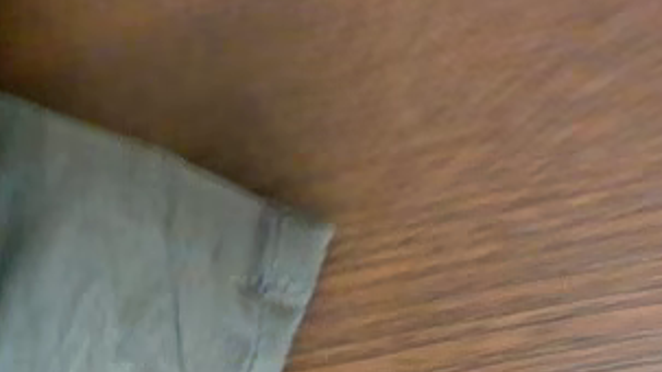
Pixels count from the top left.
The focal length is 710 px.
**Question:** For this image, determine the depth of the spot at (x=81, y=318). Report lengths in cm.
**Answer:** 18.2 cm

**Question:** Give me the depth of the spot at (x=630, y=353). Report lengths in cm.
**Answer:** 15.8 cm

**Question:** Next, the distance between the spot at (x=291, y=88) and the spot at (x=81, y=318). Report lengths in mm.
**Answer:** 81 mm

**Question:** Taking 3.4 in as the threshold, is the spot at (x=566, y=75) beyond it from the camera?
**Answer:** Yes

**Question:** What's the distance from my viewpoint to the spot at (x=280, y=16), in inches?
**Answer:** 7.0 in

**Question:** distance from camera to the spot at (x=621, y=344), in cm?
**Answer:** 15.9 cm

